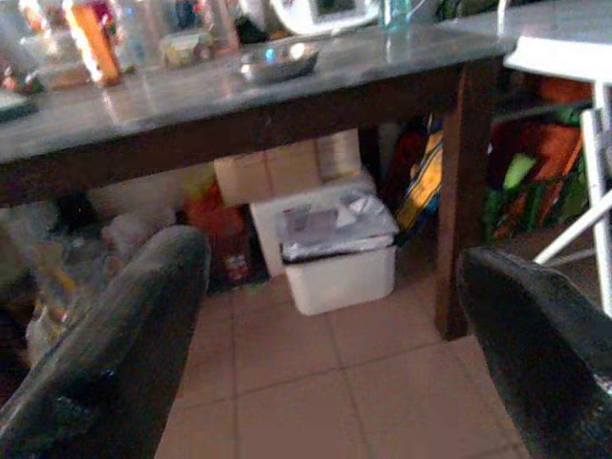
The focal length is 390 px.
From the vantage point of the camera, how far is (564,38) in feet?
1.729

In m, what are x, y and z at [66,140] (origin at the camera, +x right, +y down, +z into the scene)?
(-0.331, -0.120, 0.531)

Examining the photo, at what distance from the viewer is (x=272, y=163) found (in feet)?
3.628

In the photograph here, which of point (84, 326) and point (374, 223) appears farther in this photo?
point (374, 223)

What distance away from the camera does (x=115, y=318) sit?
6.4 centimetres

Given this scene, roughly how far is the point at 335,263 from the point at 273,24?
68.3 centimetres

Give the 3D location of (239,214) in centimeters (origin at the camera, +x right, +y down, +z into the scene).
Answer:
(-21.1, -4.1, 120.1)

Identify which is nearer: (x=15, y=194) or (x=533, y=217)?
(x=15, y=194)

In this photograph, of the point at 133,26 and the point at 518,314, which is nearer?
the point at 518,314

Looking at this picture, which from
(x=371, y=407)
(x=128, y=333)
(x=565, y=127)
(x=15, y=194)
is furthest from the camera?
(x=565, y=127)

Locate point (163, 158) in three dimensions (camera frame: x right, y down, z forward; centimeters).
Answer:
(-22.0, -10.7, 59.5)

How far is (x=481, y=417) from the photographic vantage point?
32.96 inches

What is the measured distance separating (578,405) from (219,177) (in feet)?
3.563

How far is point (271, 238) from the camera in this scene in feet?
3.950

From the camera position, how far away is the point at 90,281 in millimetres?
1101

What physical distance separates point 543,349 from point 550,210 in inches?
52.75

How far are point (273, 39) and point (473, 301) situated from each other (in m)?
1.064

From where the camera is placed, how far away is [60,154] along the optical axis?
0.552 metres

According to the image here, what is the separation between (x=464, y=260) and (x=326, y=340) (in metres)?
1.007

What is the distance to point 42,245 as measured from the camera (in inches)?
40.63

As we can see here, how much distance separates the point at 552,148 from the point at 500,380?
3.938 feet

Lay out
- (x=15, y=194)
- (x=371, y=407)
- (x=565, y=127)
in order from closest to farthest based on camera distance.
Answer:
1. (x=15, y=194)
2. (x=371, y=407)
3. (x=565, y=127)

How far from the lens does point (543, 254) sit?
2.914 feet
